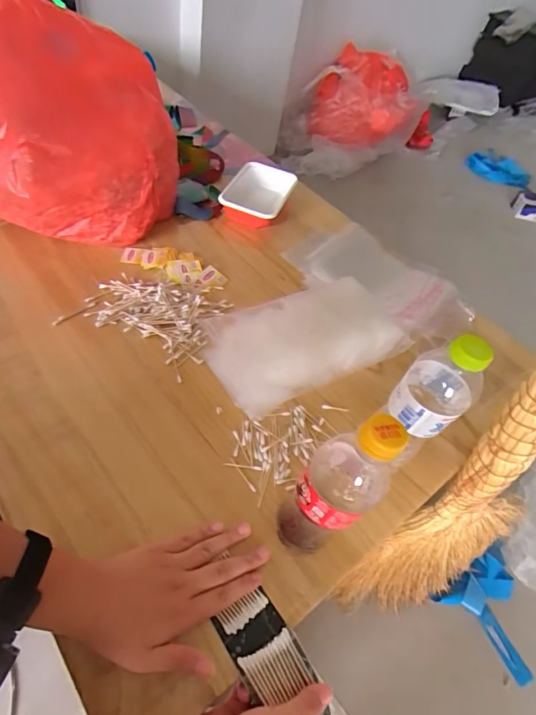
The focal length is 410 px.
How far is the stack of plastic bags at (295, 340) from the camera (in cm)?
60.5
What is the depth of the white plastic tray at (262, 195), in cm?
86.3
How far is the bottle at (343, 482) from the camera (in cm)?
37.8
